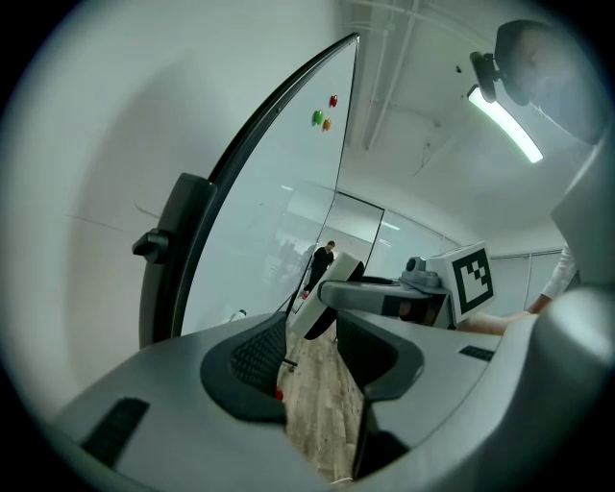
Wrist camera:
The camera sees the spot at pixel <380, 174> at a depth of 7.3 feet.
Seen from the camera, the spot at pixel <397, 195> lies at a depth of 7.1 feet.
From the camera's viewpoint, the closer of the spot at pixel <382, 227> and the spot at pixel <198, 319> is the spot at pixel <198, 319>.
Straight-line distance, the spot at pixel <382, 227> to the spot at pixel <380, 174>: 3.1 feet.
